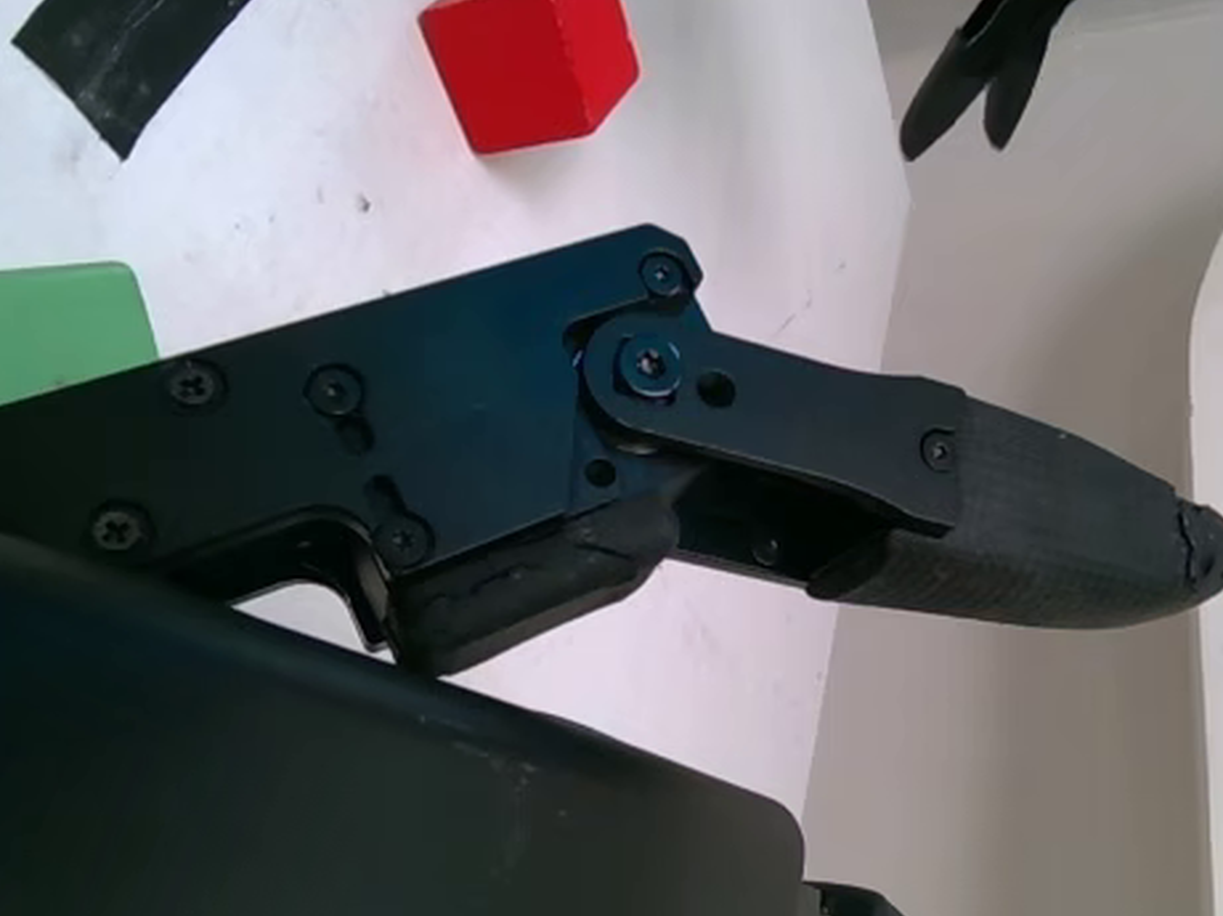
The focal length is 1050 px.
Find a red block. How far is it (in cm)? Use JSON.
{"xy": [531, 51], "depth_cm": 31.3}
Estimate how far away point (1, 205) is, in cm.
20.6
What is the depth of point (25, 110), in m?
0.21
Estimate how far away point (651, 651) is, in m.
0.47
